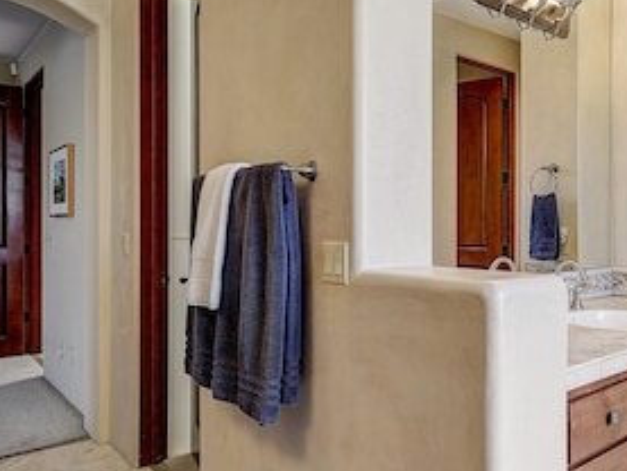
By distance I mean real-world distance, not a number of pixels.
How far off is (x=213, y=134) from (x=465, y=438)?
137cm

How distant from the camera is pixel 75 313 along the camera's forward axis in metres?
3.92

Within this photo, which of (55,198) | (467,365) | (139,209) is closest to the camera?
(467,365)

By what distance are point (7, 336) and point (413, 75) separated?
5.11 metres

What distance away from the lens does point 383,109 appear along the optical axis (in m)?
1.50

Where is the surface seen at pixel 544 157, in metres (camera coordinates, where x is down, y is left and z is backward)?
(-0.34, -1.02, -2.54)

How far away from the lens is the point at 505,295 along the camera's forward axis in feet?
3.84

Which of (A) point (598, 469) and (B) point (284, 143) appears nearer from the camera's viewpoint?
(A) point (598, 469)

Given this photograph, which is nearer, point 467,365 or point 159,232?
point 467,365

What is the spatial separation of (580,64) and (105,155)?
235 cm

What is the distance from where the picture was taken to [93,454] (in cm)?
318

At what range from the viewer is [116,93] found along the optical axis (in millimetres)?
3155

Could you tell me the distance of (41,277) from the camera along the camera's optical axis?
17.6 ft

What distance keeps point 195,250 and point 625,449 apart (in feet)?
4.45

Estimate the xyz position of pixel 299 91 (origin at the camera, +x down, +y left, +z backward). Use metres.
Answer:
(-0.40, 0.02, -1.69)

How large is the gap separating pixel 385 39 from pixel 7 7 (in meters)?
3.77

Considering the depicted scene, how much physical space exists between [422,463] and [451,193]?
1.20 m

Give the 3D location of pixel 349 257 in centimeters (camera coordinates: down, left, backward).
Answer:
(5, -10, -152)

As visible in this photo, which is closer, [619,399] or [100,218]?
[619,399]

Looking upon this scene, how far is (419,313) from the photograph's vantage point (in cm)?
132

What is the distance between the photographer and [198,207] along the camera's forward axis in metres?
2.02

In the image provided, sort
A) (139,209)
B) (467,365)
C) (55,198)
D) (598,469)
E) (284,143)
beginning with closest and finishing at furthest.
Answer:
(467,365) < (598,469) < (284,143) < (139,209) < (55,198)

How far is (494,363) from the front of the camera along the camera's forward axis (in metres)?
1.17
